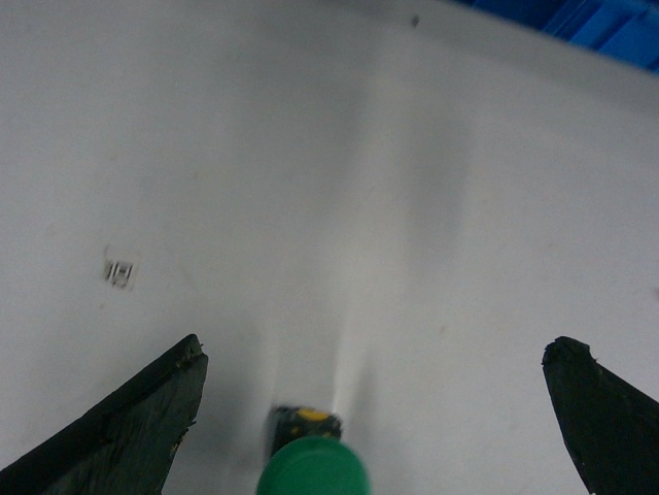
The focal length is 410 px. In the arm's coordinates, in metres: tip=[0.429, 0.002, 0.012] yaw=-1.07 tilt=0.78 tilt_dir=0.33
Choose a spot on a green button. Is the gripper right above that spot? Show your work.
Green button: at (314, 464)
Spot straight below the gripper: (320, 351)
Gap right in the picture ≈ -0.011 m
Gap up in the picture ≈ -0.034 m
Picture right, in the arm's axes = (cos(yaw), sin(yaw)) = (cos(-1.07), sin(-1.07)) = (0.480, -0.877)
Picture up, in the arm's axes = (-sin(yaw), cos(yaw)) = (0.877, 0.480)
Move = gap right × picture right + gap up × picture up = -0.011 × (0.480, -0.877) + (-0.034) × (0.877, 0.480) = (-0.035, -0.007) m
Goal = tip + move = (0.429, 0.002) + (-0.035, -0.007) = (0.394, -0.005) m
Length of the move = √((-0.035)² + (-0.007)²) = 0.036 m
Lined up (within 0.02 m)? 0.036 ≥ 0.02, so no
